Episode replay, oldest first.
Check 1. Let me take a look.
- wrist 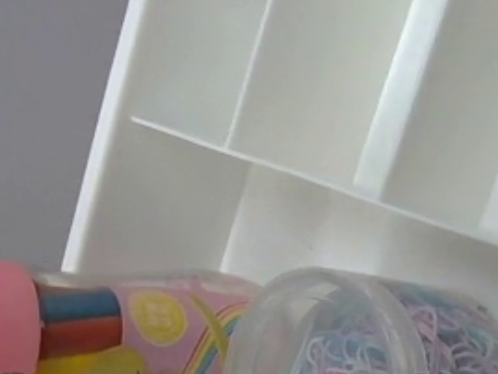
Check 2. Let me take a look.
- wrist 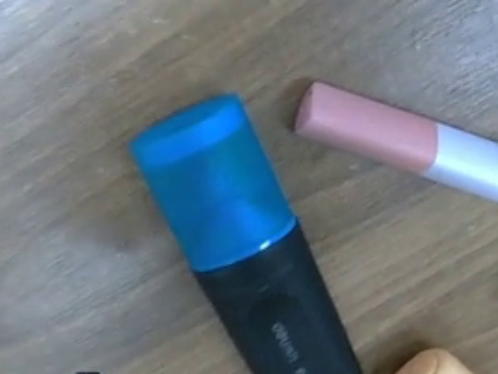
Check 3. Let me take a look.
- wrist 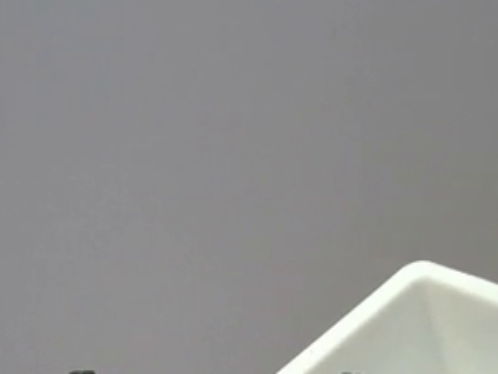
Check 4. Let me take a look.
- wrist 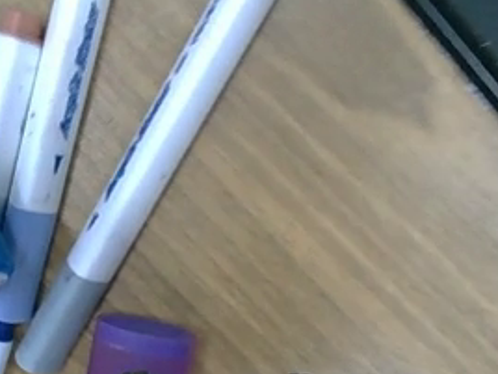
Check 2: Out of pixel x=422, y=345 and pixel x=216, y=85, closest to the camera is pixel x=216, y=85.
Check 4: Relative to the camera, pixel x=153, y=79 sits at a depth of 19.2 centimetres.
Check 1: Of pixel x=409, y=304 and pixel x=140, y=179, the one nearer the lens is pixel x=409, y=304.
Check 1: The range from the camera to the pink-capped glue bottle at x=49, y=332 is 19.4 centimetres.
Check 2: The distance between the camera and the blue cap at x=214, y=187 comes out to 15.7 centimetres.
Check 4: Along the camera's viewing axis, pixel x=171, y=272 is 19.4 centimetres out.
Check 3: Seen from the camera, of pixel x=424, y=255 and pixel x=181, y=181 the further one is pixel x=424, y=255.
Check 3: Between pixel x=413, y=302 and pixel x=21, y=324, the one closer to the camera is pixel x=413, y=302.
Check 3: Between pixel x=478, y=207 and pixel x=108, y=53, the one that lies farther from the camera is pixel x=478, y=207.
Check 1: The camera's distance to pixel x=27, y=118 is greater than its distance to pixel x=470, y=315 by 17.0 centimetres.
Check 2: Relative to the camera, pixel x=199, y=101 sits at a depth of 16.7 centimetres.
